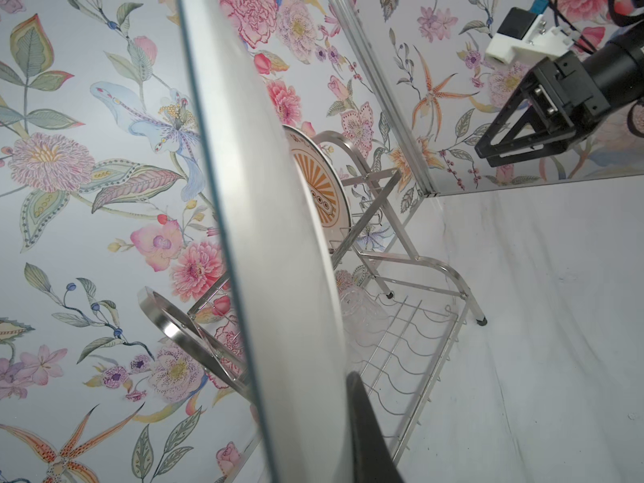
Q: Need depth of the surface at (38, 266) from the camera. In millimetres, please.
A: Close to 467 millimetres.
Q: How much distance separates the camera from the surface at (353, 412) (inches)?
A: About 2.9 inches.
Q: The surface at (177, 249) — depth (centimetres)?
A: The camera is 57.4 centimetres from the surface at (177, 249).
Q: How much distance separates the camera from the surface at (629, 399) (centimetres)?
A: The camera is 31.3 centimetres from the surface at (629, 399).
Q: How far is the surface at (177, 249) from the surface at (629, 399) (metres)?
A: Around 0.735 metres.
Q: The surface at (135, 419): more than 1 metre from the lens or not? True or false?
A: false
